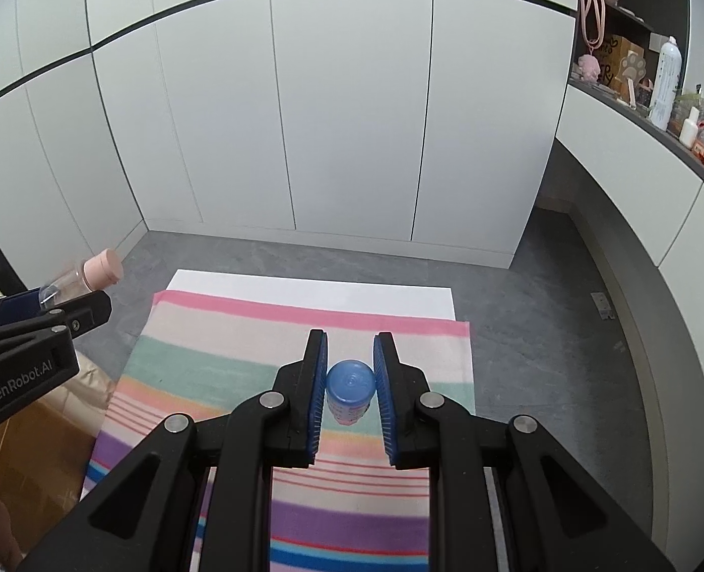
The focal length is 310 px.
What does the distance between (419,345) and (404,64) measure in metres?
0.766

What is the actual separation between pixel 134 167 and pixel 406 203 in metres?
1.257

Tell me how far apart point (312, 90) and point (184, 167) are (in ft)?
2.154

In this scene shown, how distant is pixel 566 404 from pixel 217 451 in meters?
1.107

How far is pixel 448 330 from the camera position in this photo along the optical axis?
1.598 feet

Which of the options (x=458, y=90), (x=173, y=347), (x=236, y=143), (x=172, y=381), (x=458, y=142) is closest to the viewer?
(x=172, y=381)

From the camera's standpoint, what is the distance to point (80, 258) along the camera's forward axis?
989 mm

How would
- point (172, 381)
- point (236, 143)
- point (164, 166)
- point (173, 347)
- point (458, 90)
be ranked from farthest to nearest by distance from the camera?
point (164, 166), point (236, 143), point (458, 90), point (173, 347), point (172, 381)

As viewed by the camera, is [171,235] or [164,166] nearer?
[164,166]

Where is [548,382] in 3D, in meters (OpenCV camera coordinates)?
(0.657, 0.338, 0.863)

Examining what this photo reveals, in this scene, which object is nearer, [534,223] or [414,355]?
[414,355]

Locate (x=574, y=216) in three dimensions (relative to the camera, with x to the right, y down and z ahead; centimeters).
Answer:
(129.7, -37.4, 144.1)

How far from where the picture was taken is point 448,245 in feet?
3.898

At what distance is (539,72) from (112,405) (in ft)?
4.201

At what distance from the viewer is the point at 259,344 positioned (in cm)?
47.1

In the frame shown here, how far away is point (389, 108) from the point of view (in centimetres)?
83.0

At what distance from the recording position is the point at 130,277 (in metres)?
1.192

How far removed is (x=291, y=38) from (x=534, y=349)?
1.295 meters

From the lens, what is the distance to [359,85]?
2.594ft

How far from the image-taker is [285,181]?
1.094m

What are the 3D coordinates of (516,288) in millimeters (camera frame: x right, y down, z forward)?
(666, 21, 1141)

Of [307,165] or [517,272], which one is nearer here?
[307,165]

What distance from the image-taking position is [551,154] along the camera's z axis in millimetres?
1296
